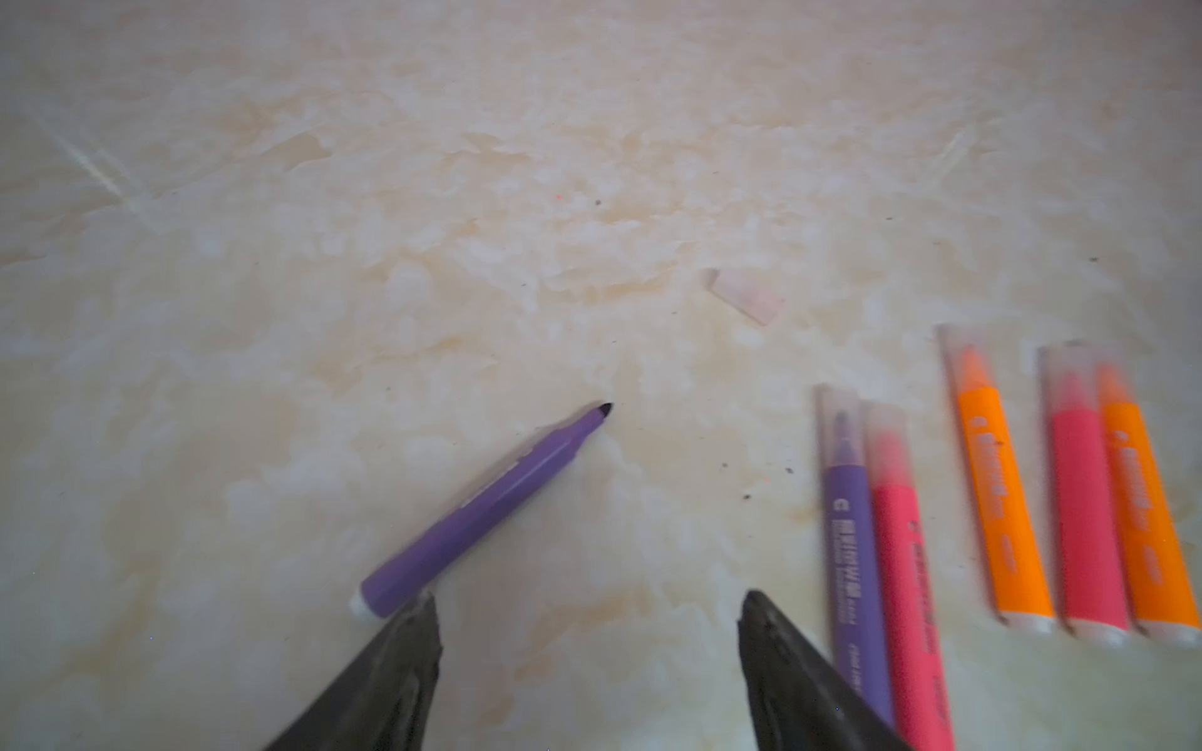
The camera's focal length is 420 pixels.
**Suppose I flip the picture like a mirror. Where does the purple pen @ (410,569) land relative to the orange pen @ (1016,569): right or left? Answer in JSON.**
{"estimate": "right"}

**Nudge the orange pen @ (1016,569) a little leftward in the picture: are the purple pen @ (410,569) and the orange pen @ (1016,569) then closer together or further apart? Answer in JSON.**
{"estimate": "closer together"}

